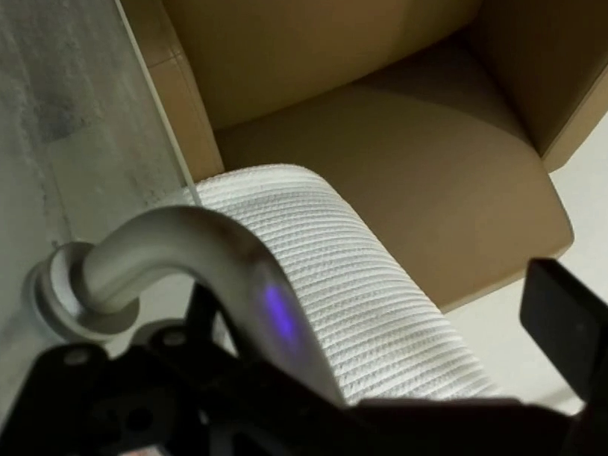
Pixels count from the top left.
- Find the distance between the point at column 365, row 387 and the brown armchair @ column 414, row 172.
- approximately 58.2 cm
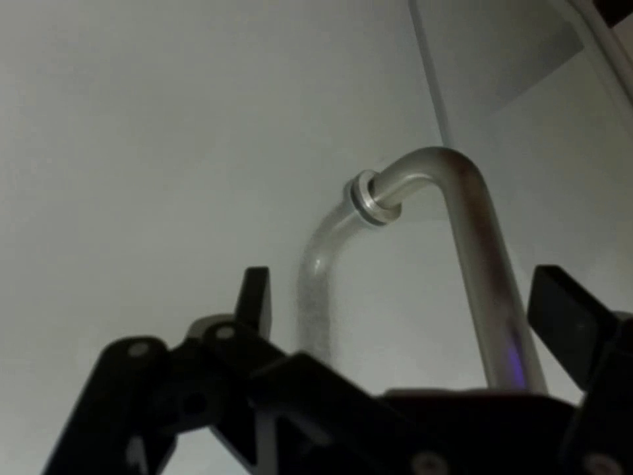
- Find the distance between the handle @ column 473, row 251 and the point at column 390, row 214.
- approximately 7.2 cm
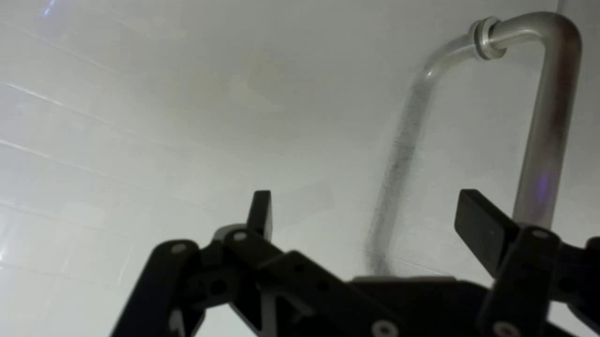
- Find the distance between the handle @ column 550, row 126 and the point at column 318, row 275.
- approximately 18.6 cm
